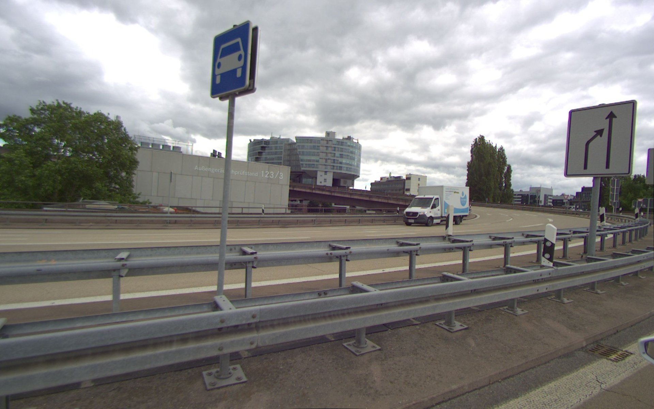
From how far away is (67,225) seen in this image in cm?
1603

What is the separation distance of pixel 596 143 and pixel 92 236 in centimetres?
1482

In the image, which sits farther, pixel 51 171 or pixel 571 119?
pixel 51 171

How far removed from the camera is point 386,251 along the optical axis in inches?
220

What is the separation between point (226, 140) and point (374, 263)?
4.51m

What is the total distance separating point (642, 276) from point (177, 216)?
1903 cm

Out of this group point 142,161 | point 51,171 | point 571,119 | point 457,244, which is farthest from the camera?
point 142,161

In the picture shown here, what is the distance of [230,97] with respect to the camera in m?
3.29

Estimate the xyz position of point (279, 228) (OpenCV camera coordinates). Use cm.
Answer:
(-257, 106, 1731)

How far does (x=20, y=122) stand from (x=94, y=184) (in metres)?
10.7

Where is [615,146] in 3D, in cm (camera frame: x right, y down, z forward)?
(646, -131, 756)

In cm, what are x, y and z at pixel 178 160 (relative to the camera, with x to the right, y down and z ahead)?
(-2927, -866, 6511)

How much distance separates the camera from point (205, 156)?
221ft

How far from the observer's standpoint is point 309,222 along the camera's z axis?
22781 millimetres

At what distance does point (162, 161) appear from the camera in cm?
6392

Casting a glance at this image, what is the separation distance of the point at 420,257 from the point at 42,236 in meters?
11.5

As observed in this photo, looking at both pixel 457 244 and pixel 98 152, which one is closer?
pixel 457 244

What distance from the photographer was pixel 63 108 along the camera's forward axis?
44.3 meters

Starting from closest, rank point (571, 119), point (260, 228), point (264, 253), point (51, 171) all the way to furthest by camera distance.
point (264, 253)
point (571, 119)
point (260, 228)
point (51, 171)

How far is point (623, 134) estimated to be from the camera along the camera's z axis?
24.5 feet

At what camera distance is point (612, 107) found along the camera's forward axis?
7612mm

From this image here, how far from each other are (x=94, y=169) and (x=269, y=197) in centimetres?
3517
